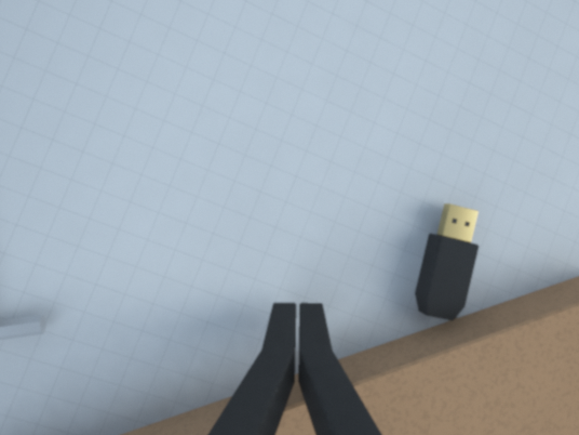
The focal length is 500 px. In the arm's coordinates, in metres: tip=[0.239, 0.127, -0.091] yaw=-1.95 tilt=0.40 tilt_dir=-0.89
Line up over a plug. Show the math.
Plug: at (447, 264)
Where the gripper would land: (292, 312)
Gap right in the picture ≈ 0.054 m
Gap up in the picture ≈ 0.017 m
Picture right, in the arm's axes = (cos(yaw), sin(yaw)) = (cos(-1.95), sin(-1.95)) = (-0.370, -0.929)
Picture up, in the arm's axes = (-sin(yaw), cos(yaw)) = (0.929, -0.370)
Move = gap right × picture right + gap up × picture up = 0.054 × (-0.370, -0.929) + 0.017 × (0.929, -0.370) = (-0.004, -0.056) m
Goal = tip + move = (0.239, 0.127) + (-0.004, -0.056) = (0.235, 0.071) m
Length of the move = √((-0.004)² + (-0.056)²) = 0.056 m
Lined up before the move (within 0.02 m)? 0.056 ≥ 0.02, so no
